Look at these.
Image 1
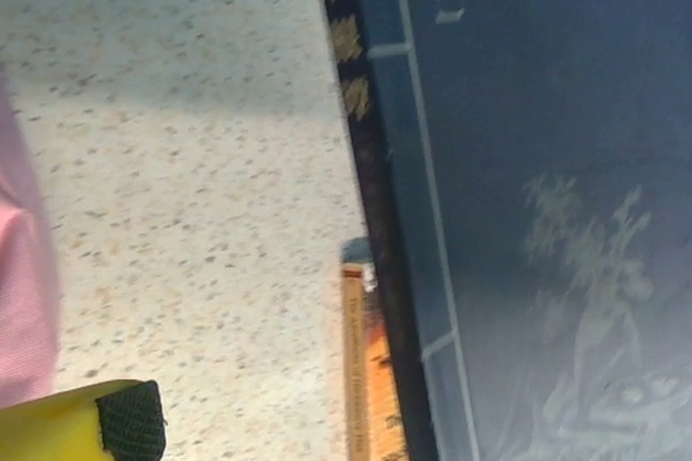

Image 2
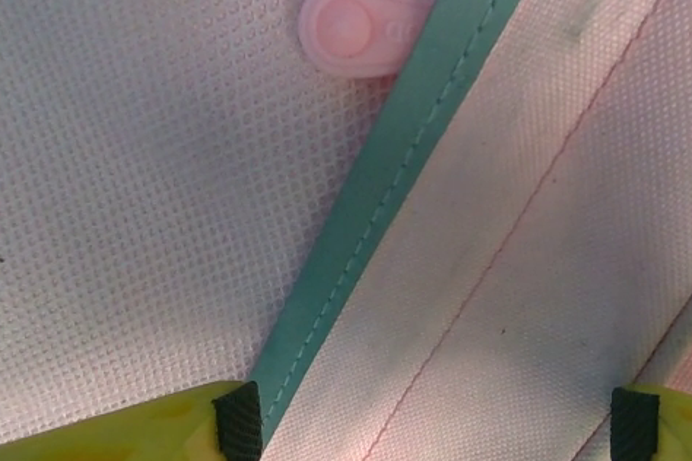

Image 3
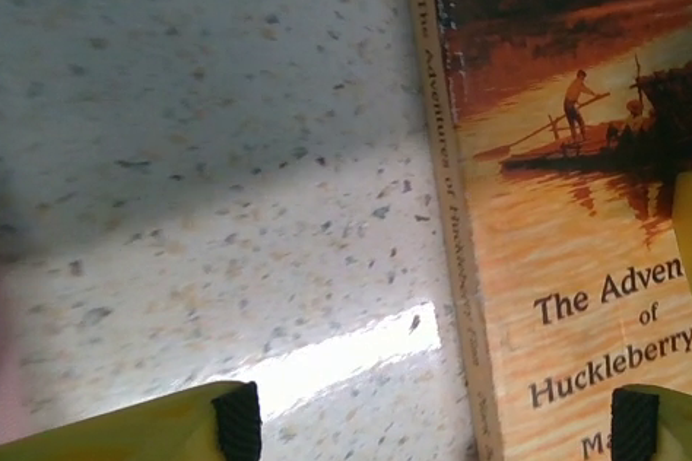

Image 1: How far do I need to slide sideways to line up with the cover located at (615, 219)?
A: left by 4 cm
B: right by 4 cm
B
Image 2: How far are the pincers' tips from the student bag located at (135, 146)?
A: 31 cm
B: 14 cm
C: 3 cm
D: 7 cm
D
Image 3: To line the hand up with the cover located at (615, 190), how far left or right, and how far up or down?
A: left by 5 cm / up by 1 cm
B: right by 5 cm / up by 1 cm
B
